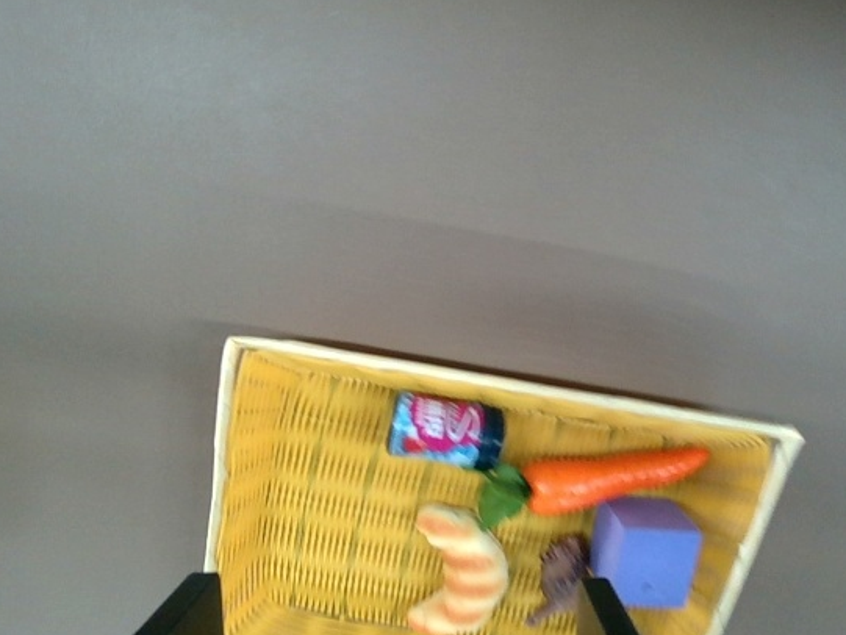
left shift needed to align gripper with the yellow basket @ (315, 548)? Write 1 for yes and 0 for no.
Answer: 1
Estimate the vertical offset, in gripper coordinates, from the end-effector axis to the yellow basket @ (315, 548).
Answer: 12.6 centimeters down
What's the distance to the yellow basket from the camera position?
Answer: About 50.0 centimeters
